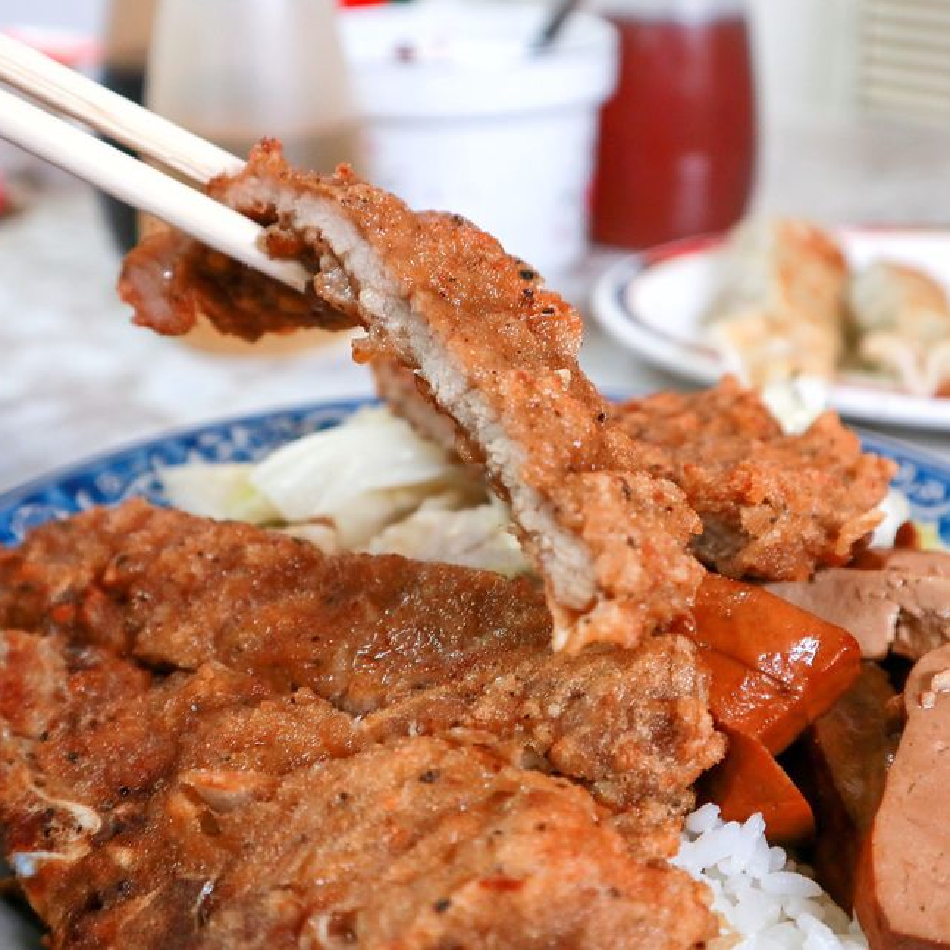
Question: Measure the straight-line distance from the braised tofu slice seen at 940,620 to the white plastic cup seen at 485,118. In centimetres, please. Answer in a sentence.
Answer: The distance separating the braised tofu slice seen at 940,620 and the white plastic cup seen at 485,118 is roughly 25.7 centimetres.

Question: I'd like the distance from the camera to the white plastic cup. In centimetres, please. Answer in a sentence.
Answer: Seen from the camera, the white plastic cup lies at a depth of 49.1 centimetres.

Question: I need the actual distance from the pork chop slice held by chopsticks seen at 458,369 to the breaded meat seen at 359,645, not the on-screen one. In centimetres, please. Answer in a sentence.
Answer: The distance from the pork chop slice held by chopsticks seen at 458,369 to the breaded meat seen at 359,645 is 4.9 centimetres.

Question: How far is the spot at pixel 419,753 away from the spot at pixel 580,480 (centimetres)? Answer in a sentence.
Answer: The estimated distance from the spot at pixel 580,480 to the spot at pixel 419,753 is 4.3 centimetres.

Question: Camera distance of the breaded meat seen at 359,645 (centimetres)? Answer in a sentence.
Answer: The camera's distance to the breaded meat seen at 359,645 comes out to 26.6 centimetres.

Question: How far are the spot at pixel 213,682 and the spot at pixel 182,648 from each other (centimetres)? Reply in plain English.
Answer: Straight-line distance, the spot at pixel 213,682 to the spot at pixel 182,648: 1.3 centimetres.

